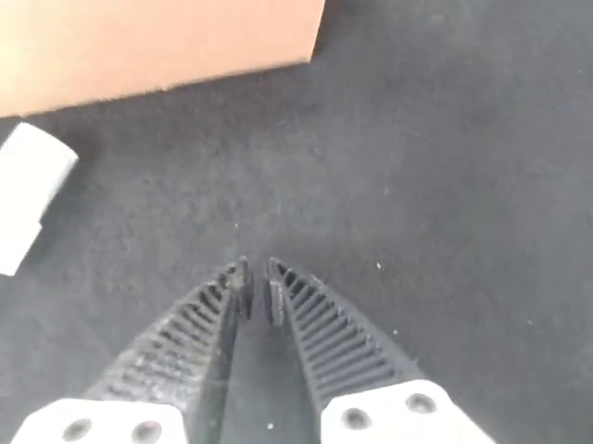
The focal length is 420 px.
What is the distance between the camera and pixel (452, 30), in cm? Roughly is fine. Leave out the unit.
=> 16
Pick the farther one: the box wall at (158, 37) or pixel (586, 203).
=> pixel (586, 203)
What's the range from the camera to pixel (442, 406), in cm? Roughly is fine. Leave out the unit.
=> 8
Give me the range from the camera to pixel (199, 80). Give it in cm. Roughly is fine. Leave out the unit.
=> 15
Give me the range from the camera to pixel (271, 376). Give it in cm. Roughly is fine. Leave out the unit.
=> 13
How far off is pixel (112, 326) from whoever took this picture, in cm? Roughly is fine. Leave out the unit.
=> 13
